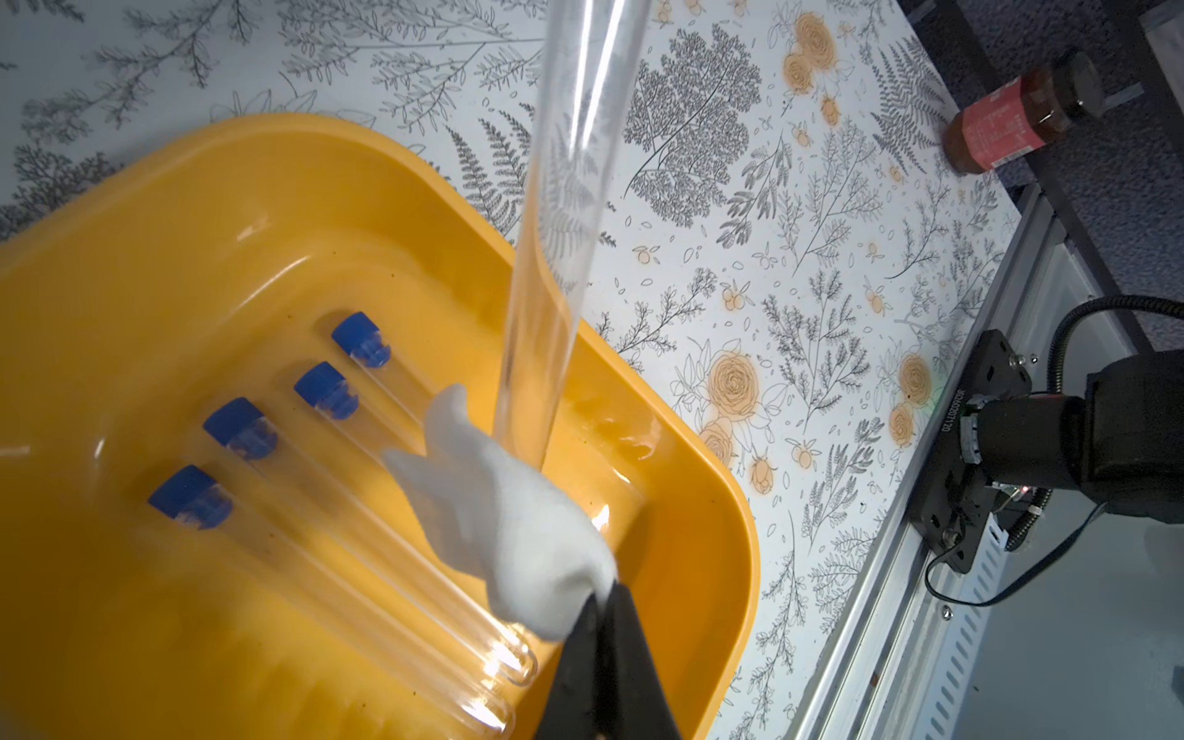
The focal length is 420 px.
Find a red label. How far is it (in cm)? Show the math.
Position in the image: (1001, 137)
Edge pixels: (986, 96), (1014, 158)
Apparent size = sqrt((1014 - 986)^2 + (158 - 96)^2) = 68 px
Real size ≈ 5.4 cm
Distance = focal length * real size / apparent size = 420 * 5.4 / 68 = 33.4 cm
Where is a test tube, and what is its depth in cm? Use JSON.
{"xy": [191, 499], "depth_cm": 14.2}
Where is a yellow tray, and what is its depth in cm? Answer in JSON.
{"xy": [179, 291], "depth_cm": 13.9}
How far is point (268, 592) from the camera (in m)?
0.155
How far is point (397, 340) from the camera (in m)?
0.184
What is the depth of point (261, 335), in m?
0.164
